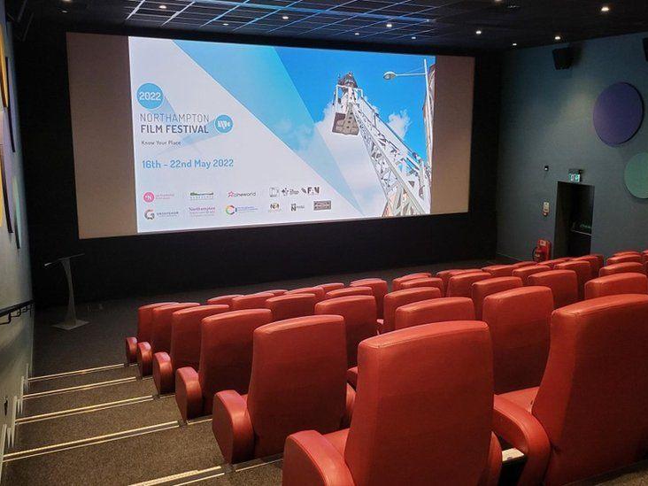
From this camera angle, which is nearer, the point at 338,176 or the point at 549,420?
the point at 549,420

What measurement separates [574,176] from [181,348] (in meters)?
7.62

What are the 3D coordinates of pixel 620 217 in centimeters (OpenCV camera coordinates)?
(447, -39, 881)

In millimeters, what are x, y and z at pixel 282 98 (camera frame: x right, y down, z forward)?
(-617, -2176, 8992)

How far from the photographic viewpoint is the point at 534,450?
7.02 feet

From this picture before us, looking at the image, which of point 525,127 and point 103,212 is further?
point 525,127

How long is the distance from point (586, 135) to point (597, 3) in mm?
3329

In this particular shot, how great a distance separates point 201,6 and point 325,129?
3.09 m

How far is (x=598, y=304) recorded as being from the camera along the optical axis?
204 centimetres

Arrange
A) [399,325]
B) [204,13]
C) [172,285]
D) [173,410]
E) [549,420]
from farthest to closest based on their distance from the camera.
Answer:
[172,285]
[204,13]
[173,410]
[399,325]
[549,420]

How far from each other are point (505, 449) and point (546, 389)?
0.37 m

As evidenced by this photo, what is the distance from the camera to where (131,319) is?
305 inches

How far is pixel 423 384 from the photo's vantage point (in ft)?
5.62

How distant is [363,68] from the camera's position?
31.2 ft

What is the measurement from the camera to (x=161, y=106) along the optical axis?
8.33m

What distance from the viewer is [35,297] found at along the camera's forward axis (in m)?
8.11

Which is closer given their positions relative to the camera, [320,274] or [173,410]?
[173,410]

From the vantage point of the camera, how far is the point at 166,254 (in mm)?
8784

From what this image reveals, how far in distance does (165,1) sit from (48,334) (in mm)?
4066

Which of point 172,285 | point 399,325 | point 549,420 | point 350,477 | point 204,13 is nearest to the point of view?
point 350,477

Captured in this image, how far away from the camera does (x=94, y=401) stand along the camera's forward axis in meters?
4.50

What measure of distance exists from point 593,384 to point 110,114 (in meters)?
7.51

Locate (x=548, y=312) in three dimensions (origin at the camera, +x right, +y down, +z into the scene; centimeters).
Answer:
(113, 35, 294)
